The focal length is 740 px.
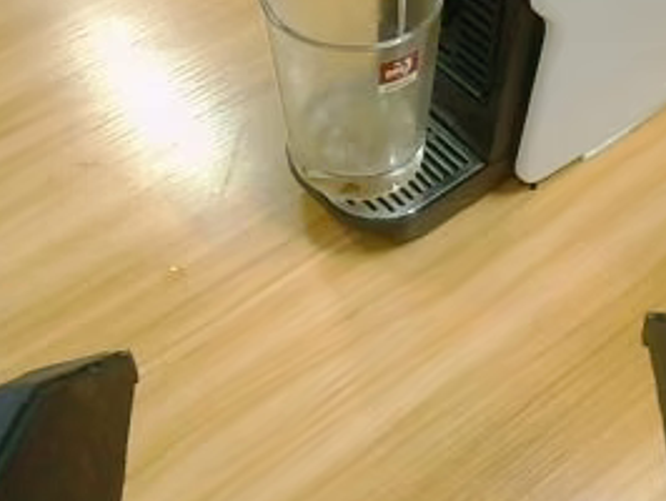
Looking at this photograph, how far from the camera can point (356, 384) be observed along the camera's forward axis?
328 millimetres

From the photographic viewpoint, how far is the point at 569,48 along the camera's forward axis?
1.093ft

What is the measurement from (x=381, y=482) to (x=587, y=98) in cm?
20.7

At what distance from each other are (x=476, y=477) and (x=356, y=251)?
13.0 centimetres

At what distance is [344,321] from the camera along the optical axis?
35.0cm

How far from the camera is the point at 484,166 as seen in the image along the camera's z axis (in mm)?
375

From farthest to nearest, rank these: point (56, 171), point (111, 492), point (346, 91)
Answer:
point (56, 171), point (346, 91), point (111, 492)

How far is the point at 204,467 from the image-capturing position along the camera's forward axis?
0.306 metres

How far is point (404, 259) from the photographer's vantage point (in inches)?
14.66

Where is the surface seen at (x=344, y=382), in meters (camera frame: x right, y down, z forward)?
(0.005, 0.058, 0.330)

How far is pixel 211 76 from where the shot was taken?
1.492 feet

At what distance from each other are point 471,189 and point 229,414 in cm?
16.4

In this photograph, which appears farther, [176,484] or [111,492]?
[176,484]

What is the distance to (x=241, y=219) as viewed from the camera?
39.0cm

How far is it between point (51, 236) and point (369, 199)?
158mm

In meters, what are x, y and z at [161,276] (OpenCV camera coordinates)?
(-0.082, 0.013, 0.369)

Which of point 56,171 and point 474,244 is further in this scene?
point 56,171
